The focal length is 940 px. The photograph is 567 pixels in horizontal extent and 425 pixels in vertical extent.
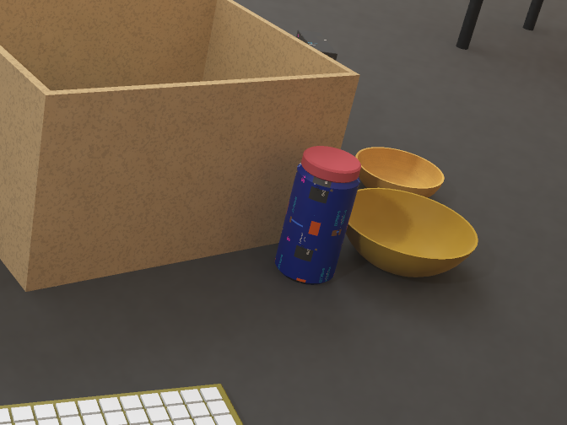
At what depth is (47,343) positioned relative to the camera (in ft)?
2.95

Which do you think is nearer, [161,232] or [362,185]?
[161,232]

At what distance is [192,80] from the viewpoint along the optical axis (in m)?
1.34

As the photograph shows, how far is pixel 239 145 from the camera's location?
3.447 feet

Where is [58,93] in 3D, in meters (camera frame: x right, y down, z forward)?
(-0.211, -0.112, 0.879)

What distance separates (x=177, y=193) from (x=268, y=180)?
0.13 m

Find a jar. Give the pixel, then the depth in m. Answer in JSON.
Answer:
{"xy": [317, 214], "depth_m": 1.052}

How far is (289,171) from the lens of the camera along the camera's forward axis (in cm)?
112.2

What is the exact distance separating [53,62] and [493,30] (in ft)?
4.74

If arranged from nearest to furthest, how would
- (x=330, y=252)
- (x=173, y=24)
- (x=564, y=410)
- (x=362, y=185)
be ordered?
(x=564, y=410), (x=330, y=252), (x=173, y=24), (x=362, y=185)

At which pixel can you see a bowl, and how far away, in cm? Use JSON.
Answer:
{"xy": [398, 171], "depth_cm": 141.1}

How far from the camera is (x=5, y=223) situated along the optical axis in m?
0.98

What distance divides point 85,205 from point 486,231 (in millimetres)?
611

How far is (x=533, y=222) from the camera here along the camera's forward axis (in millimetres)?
1392

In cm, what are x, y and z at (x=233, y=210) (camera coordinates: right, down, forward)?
(-5.8, -0.2, 109.6)

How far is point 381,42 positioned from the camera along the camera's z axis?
2062 mm

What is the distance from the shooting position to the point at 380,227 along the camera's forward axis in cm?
124.1

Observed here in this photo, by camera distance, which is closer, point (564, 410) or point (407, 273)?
point (564, 410)

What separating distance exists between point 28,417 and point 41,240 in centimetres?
22.1
